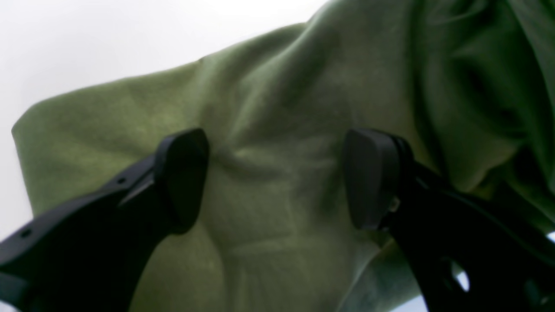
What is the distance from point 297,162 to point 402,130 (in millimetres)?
50

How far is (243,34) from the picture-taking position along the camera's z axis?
0.421 feet

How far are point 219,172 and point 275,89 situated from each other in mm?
44

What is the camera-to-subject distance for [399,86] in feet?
0.35

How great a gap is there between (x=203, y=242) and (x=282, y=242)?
0.04m

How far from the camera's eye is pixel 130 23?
0.400ft

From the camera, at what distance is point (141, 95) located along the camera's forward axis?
106 mm

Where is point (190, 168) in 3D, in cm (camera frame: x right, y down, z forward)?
(-3.6, 0.4, 9.1)

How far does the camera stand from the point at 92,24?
0.393 feet

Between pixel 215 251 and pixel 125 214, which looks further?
pixel 215 251

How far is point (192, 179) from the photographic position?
0.09 metres

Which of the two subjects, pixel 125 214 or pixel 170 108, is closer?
pixel 125 214

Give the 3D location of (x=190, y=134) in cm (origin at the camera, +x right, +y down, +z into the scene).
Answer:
(-3.5, -0.9, 9.0)

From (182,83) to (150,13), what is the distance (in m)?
0.05

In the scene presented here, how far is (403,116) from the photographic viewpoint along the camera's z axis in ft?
0.35

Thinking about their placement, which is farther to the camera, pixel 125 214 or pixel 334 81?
pixel 334 81

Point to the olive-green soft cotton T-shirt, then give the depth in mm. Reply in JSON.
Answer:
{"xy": [269, 130], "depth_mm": 103}

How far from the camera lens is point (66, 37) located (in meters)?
0.12
